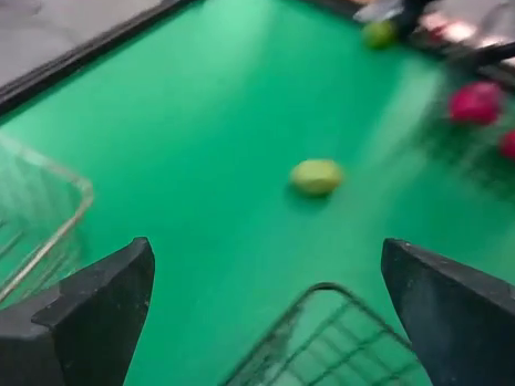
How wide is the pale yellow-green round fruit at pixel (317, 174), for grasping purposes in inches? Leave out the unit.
1.7
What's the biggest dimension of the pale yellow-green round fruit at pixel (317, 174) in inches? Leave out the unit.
2.4
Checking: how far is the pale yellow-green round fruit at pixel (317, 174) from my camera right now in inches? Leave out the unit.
16.8
